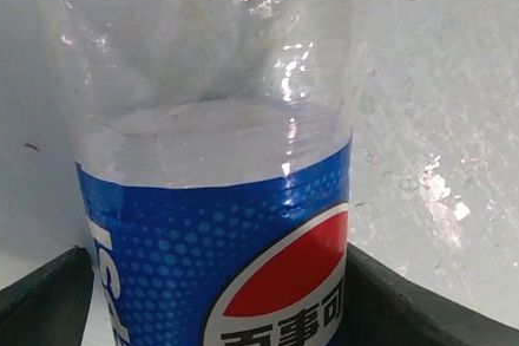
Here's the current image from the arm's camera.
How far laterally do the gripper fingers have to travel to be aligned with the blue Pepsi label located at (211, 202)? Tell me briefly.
From here, 0.3 centimeters to the right.
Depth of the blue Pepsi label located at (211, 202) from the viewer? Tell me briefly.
Roughly 9.5 centimeters.
